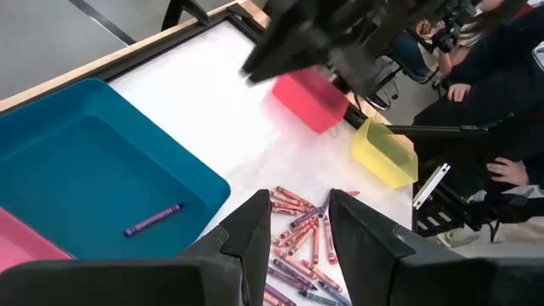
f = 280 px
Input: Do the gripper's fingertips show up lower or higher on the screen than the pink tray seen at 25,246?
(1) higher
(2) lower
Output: (1) higher
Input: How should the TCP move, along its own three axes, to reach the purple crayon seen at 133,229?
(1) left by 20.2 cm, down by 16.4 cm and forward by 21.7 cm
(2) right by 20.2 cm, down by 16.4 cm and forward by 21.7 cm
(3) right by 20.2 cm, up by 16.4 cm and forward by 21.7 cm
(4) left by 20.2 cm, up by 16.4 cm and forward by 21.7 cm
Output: (1) left by 20.2 cm, down by 16.4 cm and forward by 21.7 cm
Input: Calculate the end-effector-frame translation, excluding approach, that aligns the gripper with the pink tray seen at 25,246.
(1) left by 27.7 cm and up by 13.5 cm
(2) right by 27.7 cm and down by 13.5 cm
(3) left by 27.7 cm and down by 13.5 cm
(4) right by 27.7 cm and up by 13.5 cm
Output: (3) left by 27.7 cm and down by 13.5 cm
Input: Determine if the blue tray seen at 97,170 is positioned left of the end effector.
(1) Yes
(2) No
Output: (1) Yes
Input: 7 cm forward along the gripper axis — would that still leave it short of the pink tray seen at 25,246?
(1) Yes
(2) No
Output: (1) Yes
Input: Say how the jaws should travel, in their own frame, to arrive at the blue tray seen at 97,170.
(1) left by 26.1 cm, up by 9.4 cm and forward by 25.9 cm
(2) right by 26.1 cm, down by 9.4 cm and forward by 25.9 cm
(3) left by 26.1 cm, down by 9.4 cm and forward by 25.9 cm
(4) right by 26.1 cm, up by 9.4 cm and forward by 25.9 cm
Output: (3) left by 26.1 cm, down by 9.4 cm and forward by 25.9 cm
